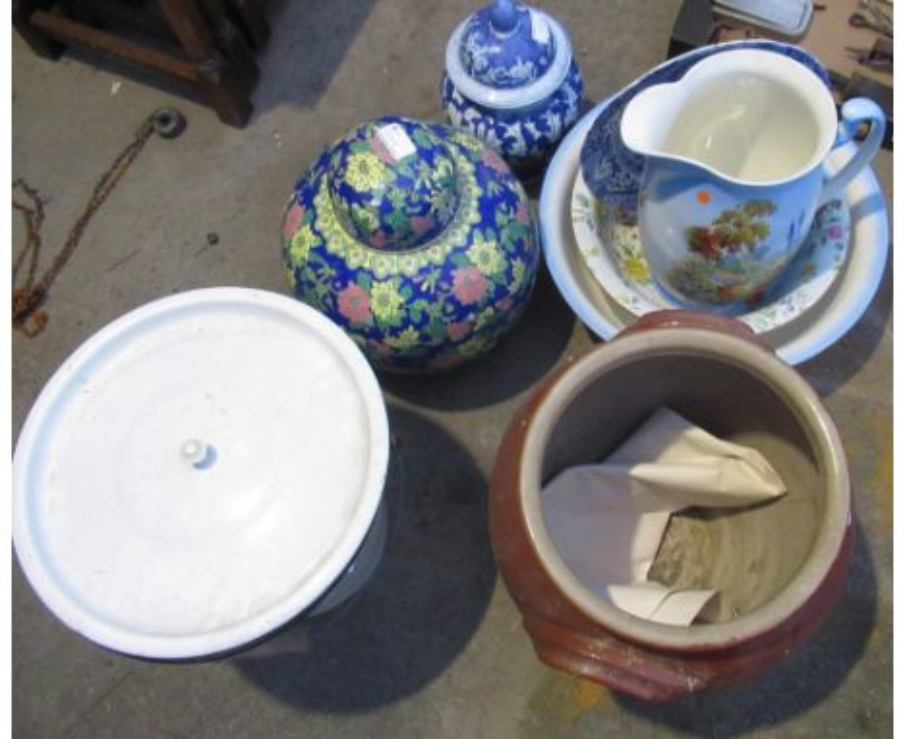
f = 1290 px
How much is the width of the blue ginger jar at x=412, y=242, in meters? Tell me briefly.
Just about 0.2 metres.

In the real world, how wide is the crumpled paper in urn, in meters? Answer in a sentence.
I'd put it at 0.2 metres.

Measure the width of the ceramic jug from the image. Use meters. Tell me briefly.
Approximately 0.2 metres.

